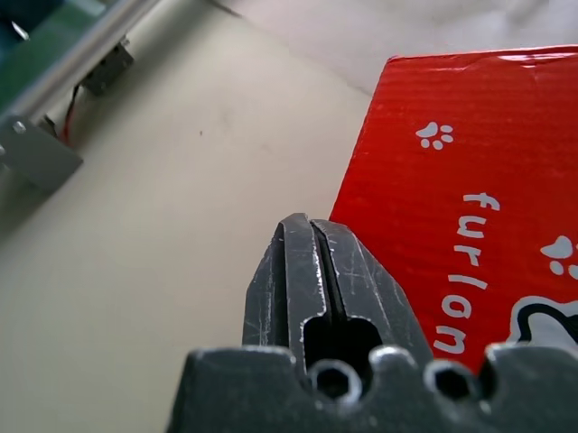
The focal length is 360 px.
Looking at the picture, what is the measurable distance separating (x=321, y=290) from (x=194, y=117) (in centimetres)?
21.1

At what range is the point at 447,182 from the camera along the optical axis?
4.36 inches

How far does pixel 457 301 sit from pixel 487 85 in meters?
0.073

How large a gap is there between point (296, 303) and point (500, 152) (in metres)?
0.084

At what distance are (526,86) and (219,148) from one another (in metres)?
0.162

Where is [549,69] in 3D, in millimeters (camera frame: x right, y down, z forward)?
(82, -46, 110)

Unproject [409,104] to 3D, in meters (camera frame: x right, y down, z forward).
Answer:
(0.044, -0.040, 0.128)

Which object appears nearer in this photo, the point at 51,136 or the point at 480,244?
the point at 480,244

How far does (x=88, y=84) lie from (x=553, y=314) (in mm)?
351

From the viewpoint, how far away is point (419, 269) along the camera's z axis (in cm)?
10.5

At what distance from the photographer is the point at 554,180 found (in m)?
0.100

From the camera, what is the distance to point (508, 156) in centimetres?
10.6

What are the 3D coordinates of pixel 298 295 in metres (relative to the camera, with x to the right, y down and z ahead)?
(0.002, 0.015, 0.066)

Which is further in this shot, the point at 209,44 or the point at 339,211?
the point at 209,44

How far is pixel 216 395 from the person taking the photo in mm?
50

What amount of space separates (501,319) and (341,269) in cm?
5.3

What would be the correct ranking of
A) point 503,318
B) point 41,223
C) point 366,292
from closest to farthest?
1. point 366,292
2. point 503,318
3. point 41,223

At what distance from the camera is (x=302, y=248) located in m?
0.077

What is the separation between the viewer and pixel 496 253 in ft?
0.328

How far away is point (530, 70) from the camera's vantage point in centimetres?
11.3

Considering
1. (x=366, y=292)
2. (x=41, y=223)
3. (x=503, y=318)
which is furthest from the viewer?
(x=41, y=223)

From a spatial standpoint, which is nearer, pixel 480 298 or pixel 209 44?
pixel 480 298

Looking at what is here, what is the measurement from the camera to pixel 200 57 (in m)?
0.282
